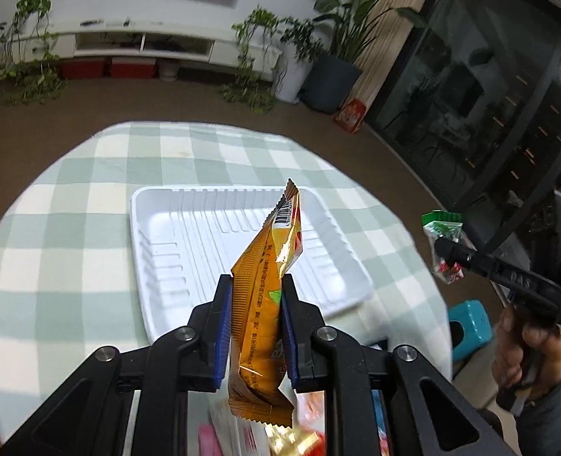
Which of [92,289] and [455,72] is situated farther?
[455,72]

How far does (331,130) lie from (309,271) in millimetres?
2128

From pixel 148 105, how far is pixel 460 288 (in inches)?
97.50

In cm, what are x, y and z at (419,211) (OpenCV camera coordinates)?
(113.1, -12.6, 194.4)

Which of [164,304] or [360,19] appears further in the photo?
[360,19]

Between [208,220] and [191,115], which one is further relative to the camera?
[191,115]

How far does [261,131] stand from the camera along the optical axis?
1713 millimetres

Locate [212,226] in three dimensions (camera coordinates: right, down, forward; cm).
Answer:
(-9.6, -0.2, 36.4)

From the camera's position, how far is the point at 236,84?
6.360ft

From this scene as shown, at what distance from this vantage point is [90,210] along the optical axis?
29.3 centimetres

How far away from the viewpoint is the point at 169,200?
0.338m

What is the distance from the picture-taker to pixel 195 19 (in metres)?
1.519

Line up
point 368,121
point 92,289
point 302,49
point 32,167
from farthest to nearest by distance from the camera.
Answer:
1. point 368,121
2. point 302,49
3. point 32,167
4. point 92,289

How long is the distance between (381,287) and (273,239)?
0.365m

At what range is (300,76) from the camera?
83.29 inches

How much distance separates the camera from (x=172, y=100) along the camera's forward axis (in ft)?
5.226

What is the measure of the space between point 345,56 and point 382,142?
104.7 cm

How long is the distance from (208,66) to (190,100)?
0.458 meters

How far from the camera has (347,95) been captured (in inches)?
93.39

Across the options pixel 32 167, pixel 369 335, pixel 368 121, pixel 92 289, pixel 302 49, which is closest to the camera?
pixel 92 289

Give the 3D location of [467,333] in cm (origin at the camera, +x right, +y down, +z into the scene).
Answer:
(87.8, 49.0, 93.1)

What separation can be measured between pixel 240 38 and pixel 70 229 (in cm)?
202.3

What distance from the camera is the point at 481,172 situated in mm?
2008
